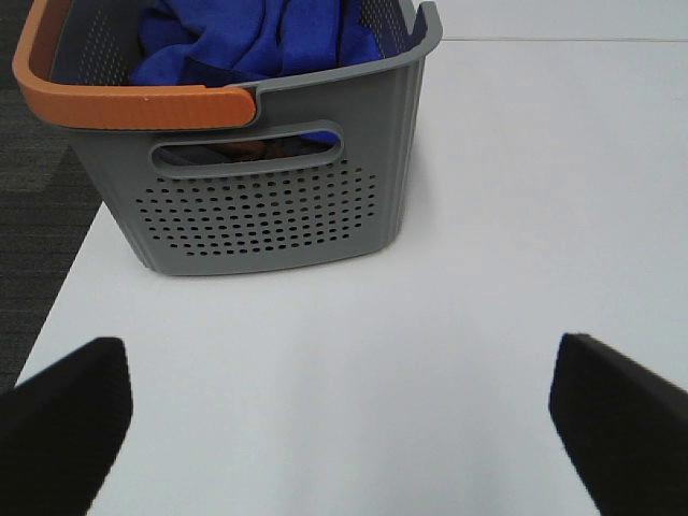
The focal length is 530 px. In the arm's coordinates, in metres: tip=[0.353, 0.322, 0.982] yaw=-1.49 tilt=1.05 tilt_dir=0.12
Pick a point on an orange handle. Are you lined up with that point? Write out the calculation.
Orange handle: at (130, 103)
Spot straight below the gripper: below the picture
Offset right in the picture: about -0.118 m
Offset up in the picture: about 0.189 m
Picture right, in the arm's axes = (cos(yaw), sin(yaw)) = (cos(-1.49), sin(-1.49)) = (0.081, -0.997)
Picture up, in the arm's axes = (-sin(yaw), cos(yaw)) = (0.997, 0.081)
Move = offset right * picture right + offset up * picture up = -0.118 * (0.081, -0.997) + 0.189 * (0.997, 0.081) = (0.179, 0.133) m
Target = tip + move = (0.353, 0.322) + (0.179, 0.133) = (0.532, 0.455) m
Distance to move = sqrt(0.179^2 + 0.133^2) = 0.223 m
Lined up (within 0.02 m)? 0.223 >= 0.02, so no
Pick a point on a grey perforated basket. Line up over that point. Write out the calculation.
Grey perforated basket: at (268, 205)
Spot straight below the gripper: below the picture
Offset right in the picture: about -0.060 m
Offset up in the picture: about 0.204 m
Picture right, in the arm's axes = (cos(yaw), sin(yaw)) = (cos(-1.49), sin(-1.49)) = (0.081, -0.997)
Picture up, in the arm's axes = (-sin(yaw), cos(yaw)) = (0.997, 0.081)
Move = offset right * picture right + offset up * picture up = -0.060 * (0.081, -0.997) + 0.204 * (0.997, 0.081) = (0.199, 0.076) m
Target = tip + move = (0.353, 0.322) + (0.199, 0.076) = (0.552, 0.398) m
Distance to move = sqrt(0.199^2 + 0.076^2) = 0.213 m
Already lined up (within 0.02 m)? 0.213 >= 0.02, so no
